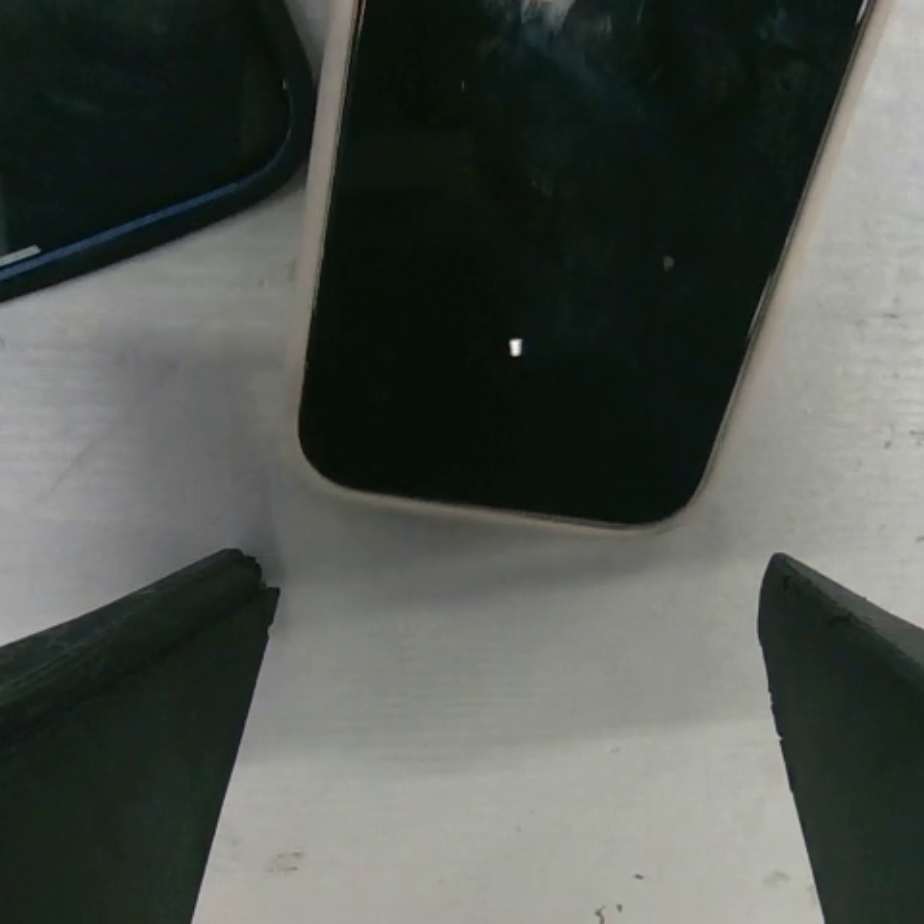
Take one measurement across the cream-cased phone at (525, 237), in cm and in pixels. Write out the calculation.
Actual span ~ 7.1 cm
Edge pixels: (317, 211), (780, 269)
Span in pixels = sqrt((780 - 317)**2 + (269 - 211)**2) = 467 px
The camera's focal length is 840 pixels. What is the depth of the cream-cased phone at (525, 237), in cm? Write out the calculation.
Distance from the camera = focal length * actual span / span in pixels = 840 * 7.1 / 467 = 12.8 cm
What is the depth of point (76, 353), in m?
0.130
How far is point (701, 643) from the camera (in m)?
0.180
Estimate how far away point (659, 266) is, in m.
0.129
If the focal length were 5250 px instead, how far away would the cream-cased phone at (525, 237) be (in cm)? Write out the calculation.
Distance from the camera = focal length * actual span / span in pixels = 5250 * 7.1 / 467 = 79.8 cm
